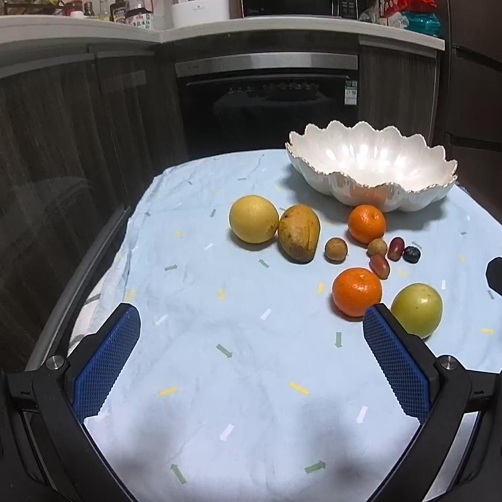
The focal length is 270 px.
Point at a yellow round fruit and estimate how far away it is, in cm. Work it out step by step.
Location: (253, 217)
Opposite edges: (229, 219), (278, 219)
Span in the image = 278 - 229 = 49 px
True span ≈ 5.5 cm
Depth = focal length * true span / span in the image = 270 * 5.5 / 49 = 30.3 cm
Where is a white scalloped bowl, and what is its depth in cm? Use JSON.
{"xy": [361, 164], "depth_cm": 47.8}
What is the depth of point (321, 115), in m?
0.82
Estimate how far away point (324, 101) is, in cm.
79.3
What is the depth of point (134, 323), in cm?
9.9
